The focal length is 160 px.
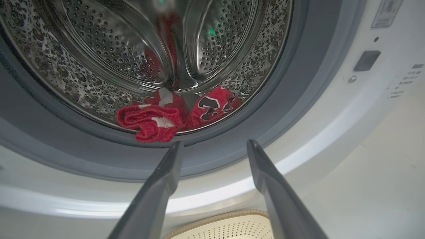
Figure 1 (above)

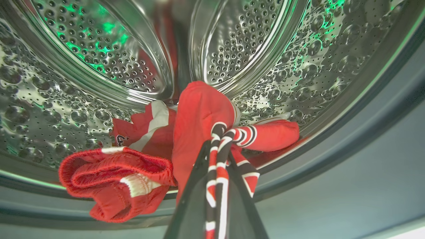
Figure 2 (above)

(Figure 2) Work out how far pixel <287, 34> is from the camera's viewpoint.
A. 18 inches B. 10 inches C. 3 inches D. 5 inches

B

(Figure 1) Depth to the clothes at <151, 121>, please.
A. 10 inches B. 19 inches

A

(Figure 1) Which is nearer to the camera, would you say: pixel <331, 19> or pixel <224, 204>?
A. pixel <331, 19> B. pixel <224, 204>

A

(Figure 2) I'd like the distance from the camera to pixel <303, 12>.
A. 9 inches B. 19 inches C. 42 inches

A

